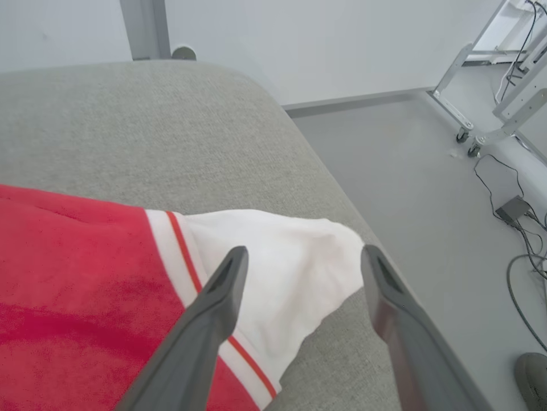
pixel <74, 75> z distance from camera (millimeters) = 313
farther object (pixel <503, 295> | pixel <472, 65>) = pixel <472, 65>
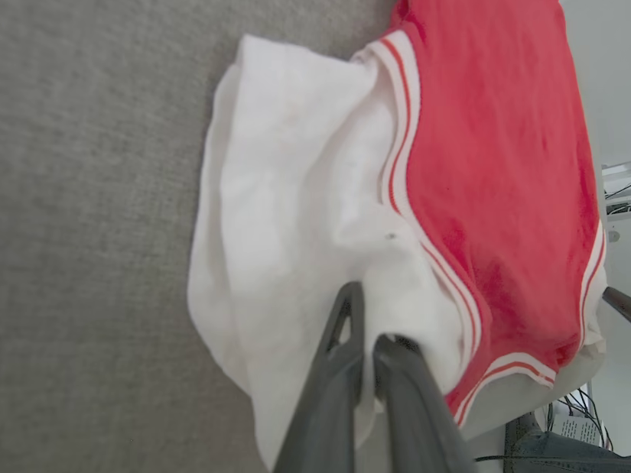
pixel <421, 108> z distance from camera (millimeters) = 139
